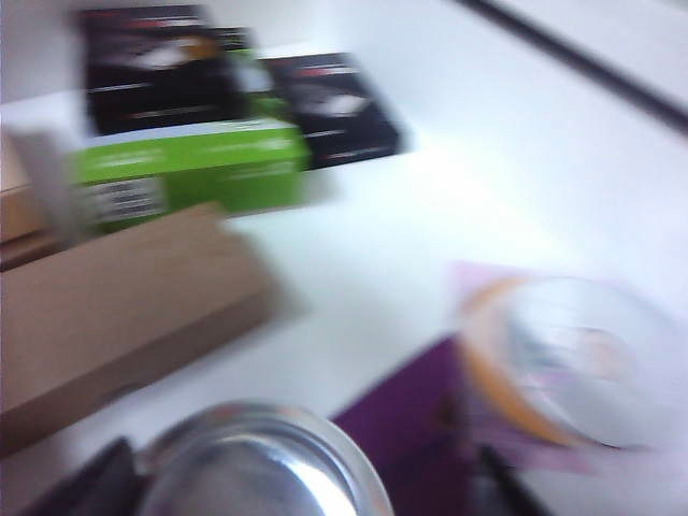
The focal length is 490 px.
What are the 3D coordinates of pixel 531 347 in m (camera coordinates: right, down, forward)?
(0.112, 0.056, 0.302)

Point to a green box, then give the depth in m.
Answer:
(188,166), 0.318 m

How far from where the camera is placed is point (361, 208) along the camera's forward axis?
36.9cm

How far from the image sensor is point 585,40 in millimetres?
275

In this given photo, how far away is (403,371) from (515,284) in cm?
11.1

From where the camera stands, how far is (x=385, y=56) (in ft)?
1.320

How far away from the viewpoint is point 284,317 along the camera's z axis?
295 millimetres

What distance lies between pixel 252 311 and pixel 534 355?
0.172m

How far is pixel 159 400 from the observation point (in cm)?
25.1

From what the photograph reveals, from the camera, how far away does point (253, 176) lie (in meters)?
0.337

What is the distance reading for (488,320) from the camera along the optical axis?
311mm

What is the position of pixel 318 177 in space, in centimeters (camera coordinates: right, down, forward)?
(-2.5, -6.2, 38.7)

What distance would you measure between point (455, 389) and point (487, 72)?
21.0 centimetres

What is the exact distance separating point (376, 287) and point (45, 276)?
187mm

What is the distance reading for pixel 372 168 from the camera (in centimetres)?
40.4

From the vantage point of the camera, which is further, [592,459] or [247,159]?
[247,159]

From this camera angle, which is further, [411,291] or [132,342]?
[411,291]

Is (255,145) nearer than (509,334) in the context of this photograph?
No

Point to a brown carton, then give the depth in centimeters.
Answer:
(119,312), 24.8 centimeters
